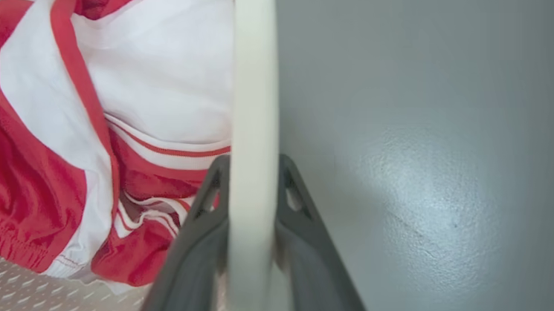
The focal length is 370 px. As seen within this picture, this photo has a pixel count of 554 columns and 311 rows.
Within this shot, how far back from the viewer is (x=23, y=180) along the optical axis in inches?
7.37

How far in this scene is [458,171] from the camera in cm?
23.6

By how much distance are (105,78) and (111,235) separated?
8.6 cm

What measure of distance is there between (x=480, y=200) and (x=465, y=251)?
0.034 meters

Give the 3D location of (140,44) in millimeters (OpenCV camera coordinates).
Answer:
(-65, -54, 167)

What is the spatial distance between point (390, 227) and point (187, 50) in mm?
170

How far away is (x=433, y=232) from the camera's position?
243 millimetres

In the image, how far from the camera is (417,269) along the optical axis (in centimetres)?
24.8

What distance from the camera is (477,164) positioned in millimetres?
234

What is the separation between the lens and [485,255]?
240 millimetres

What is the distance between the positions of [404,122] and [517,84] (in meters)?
0.067

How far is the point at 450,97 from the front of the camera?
0.231 metres

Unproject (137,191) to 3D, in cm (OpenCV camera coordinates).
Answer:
(-7.5, 2.0, 19.1)

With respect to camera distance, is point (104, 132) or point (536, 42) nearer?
point (104, 132)

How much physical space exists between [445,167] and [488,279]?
75 mm

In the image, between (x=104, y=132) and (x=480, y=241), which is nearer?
(x=104, y=132)

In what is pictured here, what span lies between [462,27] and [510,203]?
0.110m

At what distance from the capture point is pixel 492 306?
244 mm

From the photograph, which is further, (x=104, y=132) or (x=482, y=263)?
(x=482, y=263)

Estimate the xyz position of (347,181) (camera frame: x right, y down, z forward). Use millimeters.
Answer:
(46, 17, 245)

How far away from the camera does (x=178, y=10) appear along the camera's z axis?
16.3 centimetres
